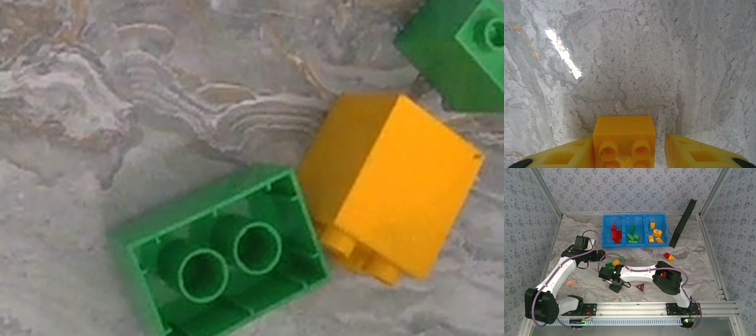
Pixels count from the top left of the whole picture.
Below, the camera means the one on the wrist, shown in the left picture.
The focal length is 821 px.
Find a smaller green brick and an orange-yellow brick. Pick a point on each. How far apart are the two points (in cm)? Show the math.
Smaller green brick: at (478, 42), depth ~ 22.1 cm
Orange-yellow brick: at (392, 184), depth ~ 20.9 cm
Difference across the image ~ 4.5 cm
Depth difference = 22.1 - 20.9 = 1.2 cm
Straight-line distance = sqrt(difference across the image**2 + depth difference**2) = sqrt(4.5**2 + 1.2**2) = 4.7 cm
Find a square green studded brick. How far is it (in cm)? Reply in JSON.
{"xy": [217, 264], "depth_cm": 20.5}
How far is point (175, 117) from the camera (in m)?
0.23
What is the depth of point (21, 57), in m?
0.21
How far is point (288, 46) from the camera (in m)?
0.24
